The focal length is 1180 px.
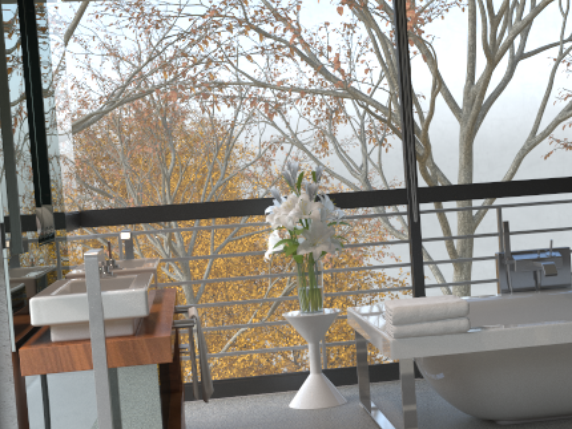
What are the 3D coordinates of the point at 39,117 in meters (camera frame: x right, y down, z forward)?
(-0.97, -0.38, 4.85)

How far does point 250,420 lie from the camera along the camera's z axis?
5.85 meters

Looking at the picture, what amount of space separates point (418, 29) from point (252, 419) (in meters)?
10.7

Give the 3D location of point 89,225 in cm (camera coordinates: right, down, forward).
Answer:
(-104, 6, 647)

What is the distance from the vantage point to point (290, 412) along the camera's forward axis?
596cm

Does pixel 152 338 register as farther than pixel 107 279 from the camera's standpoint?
No

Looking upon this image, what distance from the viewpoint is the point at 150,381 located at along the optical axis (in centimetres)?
375

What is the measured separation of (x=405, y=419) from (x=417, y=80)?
4.07 meters

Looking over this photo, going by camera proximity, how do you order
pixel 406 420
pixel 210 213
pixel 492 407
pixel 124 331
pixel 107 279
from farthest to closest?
pixel 210 213 → pixel 492 407 → pixel 406 420 → pixel 107 279 → pixel 124 331

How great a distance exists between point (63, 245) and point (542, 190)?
9.18 feet

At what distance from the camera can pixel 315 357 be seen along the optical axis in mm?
6101

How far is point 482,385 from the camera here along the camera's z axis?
16.5 ft

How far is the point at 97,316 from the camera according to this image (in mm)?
3529

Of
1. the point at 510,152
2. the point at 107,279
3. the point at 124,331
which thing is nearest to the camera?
the point at 124,331

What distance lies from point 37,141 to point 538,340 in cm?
216

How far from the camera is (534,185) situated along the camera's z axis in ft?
21.9

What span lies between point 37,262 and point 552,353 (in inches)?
84.5

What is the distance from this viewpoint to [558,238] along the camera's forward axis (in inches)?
322

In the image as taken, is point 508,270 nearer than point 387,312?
No

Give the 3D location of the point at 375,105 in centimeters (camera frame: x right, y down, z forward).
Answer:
(151, -183, 1981)

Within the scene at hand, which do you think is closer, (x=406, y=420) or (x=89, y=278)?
(x=89, y=278)

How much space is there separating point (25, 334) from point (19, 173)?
0.53 meters

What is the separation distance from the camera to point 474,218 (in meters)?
20.3
